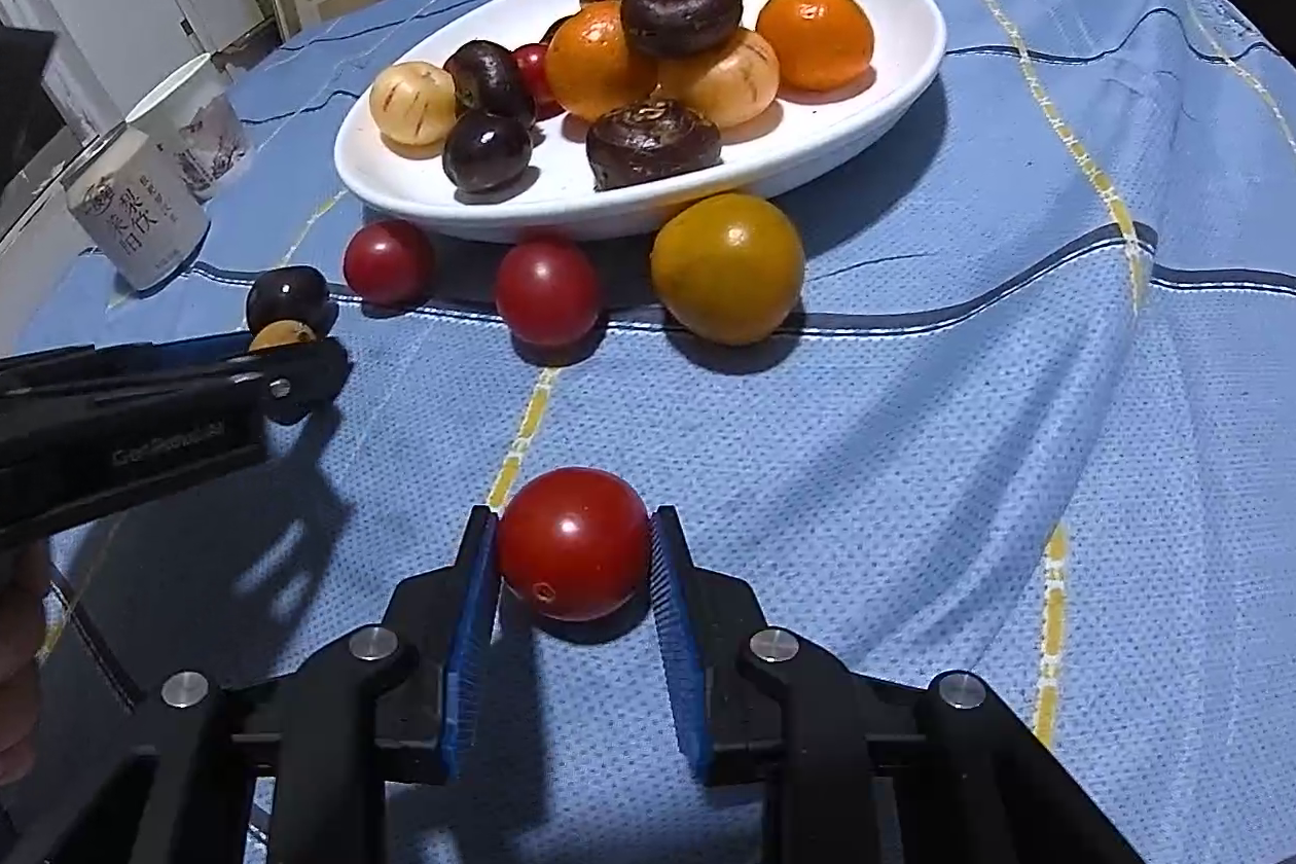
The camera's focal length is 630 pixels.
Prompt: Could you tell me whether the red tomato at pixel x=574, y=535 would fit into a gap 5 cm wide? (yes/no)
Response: Yes

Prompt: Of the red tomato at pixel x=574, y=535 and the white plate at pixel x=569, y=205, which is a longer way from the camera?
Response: The white plate

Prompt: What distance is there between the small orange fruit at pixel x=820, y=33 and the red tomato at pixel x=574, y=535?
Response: 18.7 cm

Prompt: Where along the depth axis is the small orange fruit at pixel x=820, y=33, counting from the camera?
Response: 18.8 cm

